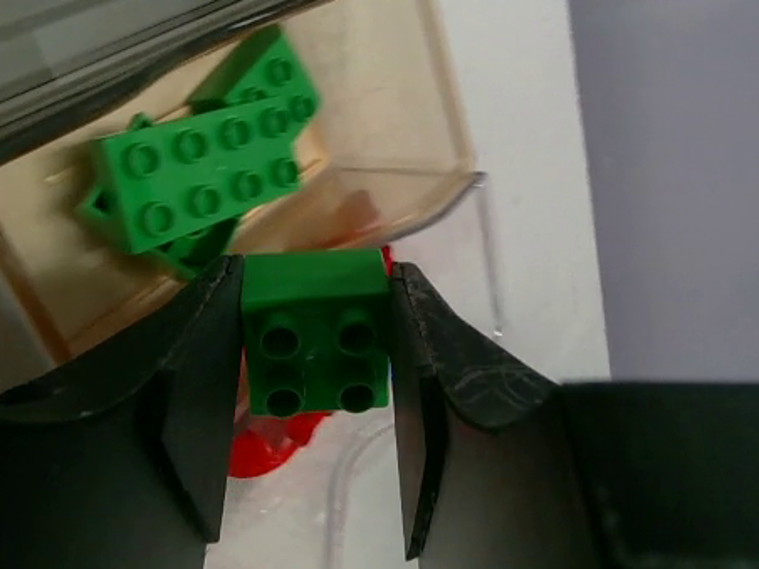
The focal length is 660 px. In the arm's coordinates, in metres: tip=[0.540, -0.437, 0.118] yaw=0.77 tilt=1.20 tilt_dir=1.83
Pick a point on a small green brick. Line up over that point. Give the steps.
Small green brick: pixel (314, 307)
Where the gripper would land: (318, 275)
Error right in the picture ≈ -0.011 m
Error up in the picture ≈ -0.006 m
Picture right, in the arm's axes = (cos(yaw), sin(yaw)) = (cos(0.77), sin(0.77)) = (0.718, 0.696)
Picture up, in the arm's axes = (-sin(yaw), cos(yaw)) = (-0.696, 0.718)
Move = error right · picture right + error up · picture up = -0.011 · (0.718, 0.696) + (-0.006) · (-0.696, 0.718) = (-0.004, -0.012) m
New position = tip + move = (0.540, -0.437) + (-0.004, -0.012) = (0.536, -0.449) m
Distance to move = √((-0.004)² + (-0.012)²) = 0.013 m
Already lined up (within 0.02 m)? 0.013 < 0.02, so yes
